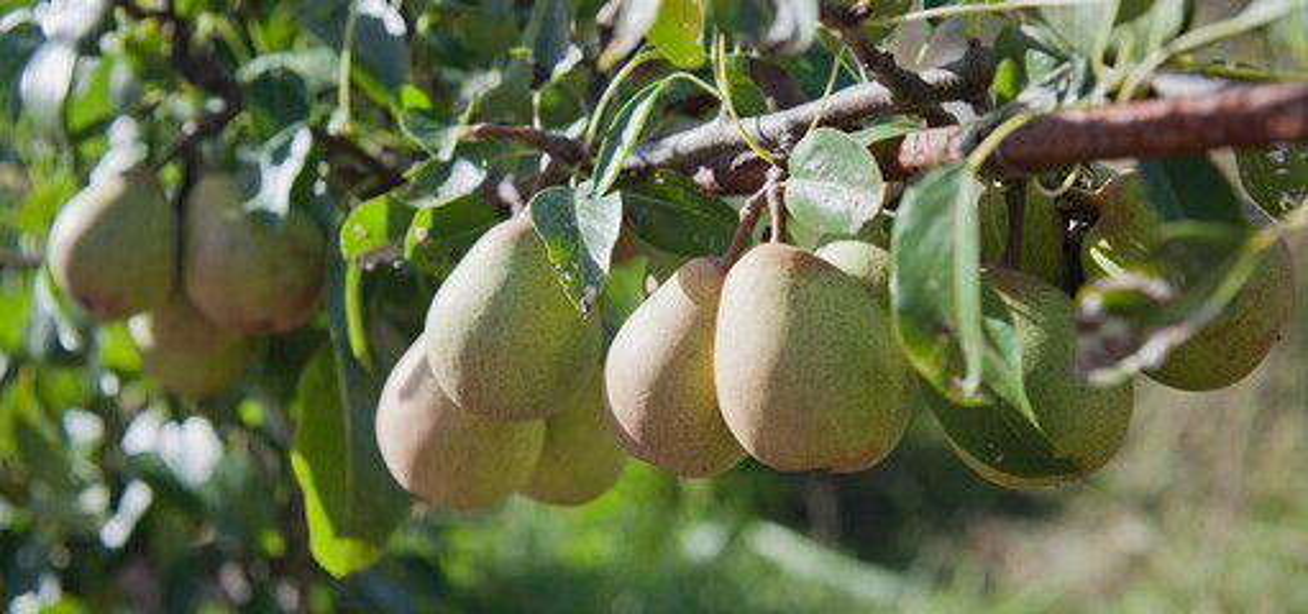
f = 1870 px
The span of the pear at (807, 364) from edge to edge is 55mm.
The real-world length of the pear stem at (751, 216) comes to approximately 36mm.
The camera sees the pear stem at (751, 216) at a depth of 584mm.
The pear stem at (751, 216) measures 6mm across.
